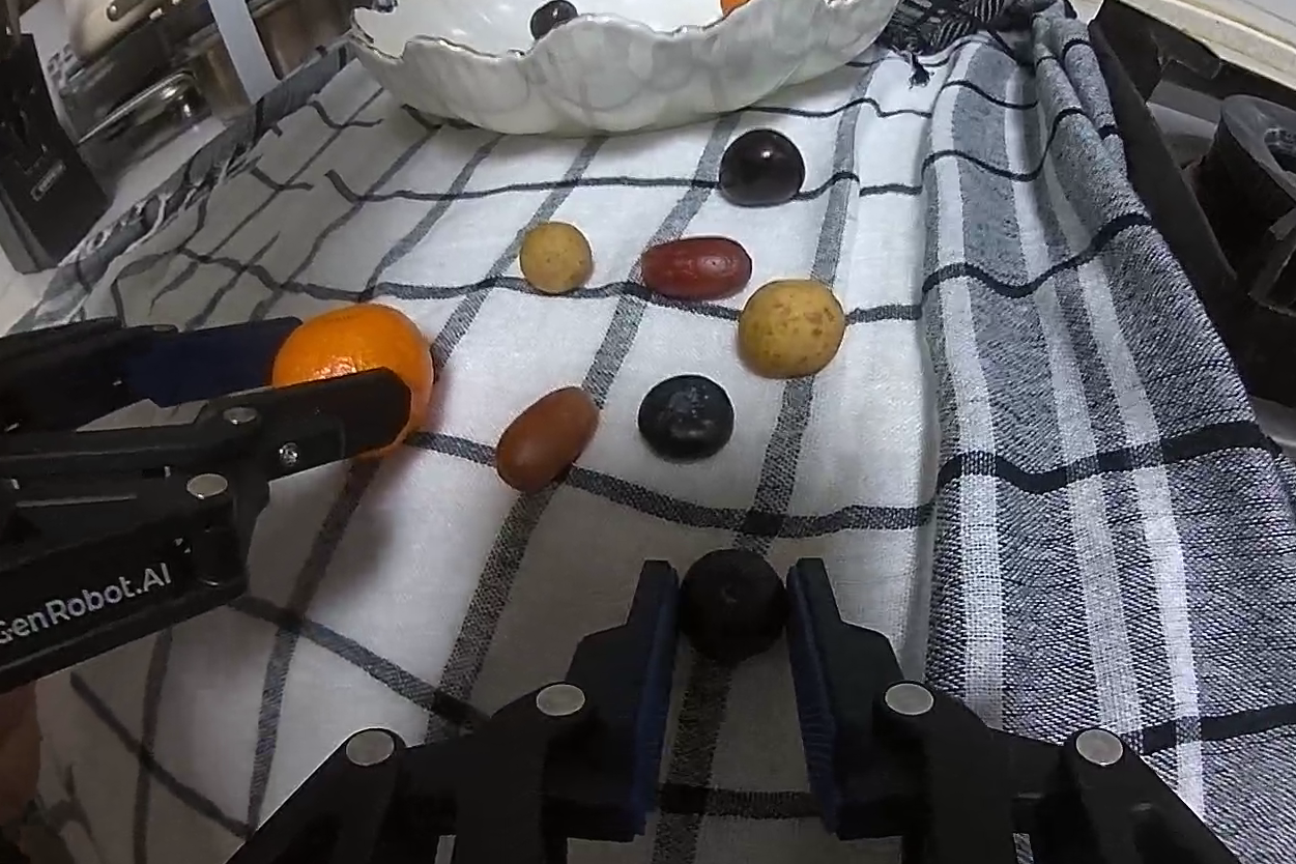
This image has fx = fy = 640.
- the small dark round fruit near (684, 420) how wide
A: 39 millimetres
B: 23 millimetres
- B
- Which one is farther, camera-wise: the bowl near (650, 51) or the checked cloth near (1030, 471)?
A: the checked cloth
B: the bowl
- B
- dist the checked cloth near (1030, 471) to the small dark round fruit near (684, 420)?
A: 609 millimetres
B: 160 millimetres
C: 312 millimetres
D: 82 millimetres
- D
